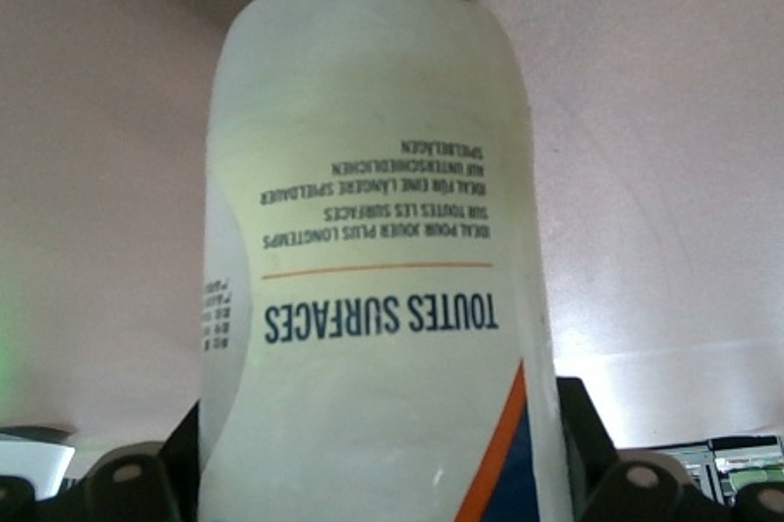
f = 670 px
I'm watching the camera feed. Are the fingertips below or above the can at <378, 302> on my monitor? The fingertips appear below the can at <378, 302> in the frame.
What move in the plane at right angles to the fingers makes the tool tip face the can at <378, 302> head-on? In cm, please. The offset is 0 centimeters left and 4 centimeters up.
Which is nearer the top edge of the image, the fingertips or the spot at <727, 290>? The spot at <727, 290> is nearer the top of the image than the fingertips.
